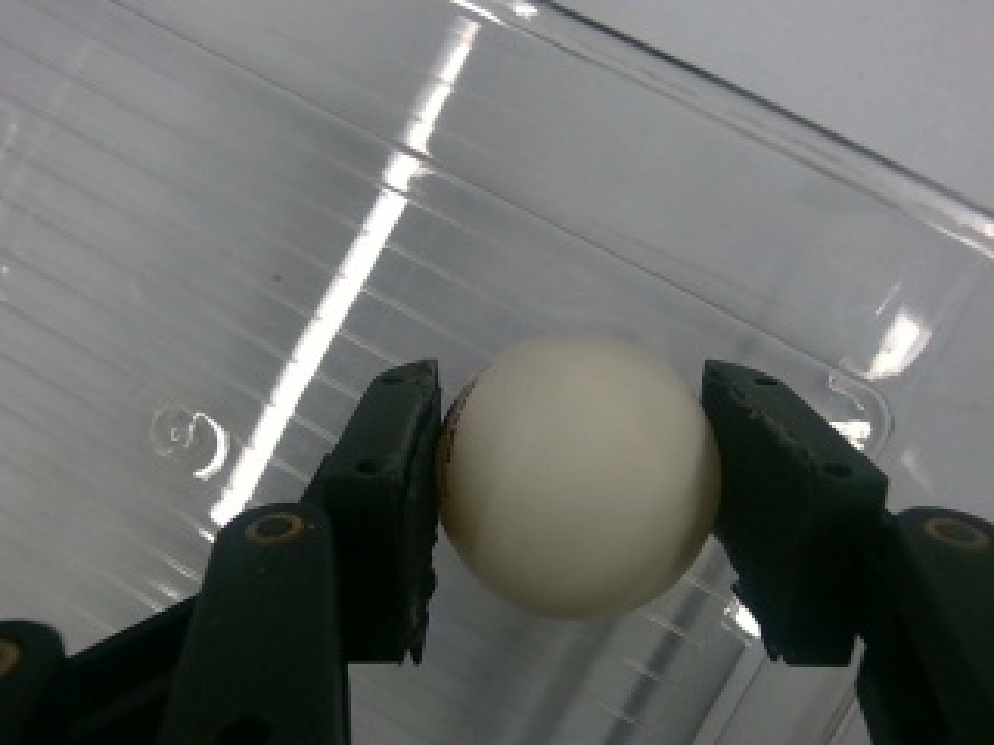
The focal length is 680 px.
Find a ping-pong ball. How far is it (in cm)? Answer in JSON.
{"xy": [579, 451], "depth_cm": 8.4}
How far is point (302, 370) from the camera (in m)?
0.148
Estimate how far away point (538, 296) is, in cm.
14.3
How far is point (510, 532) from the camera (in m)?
0.084
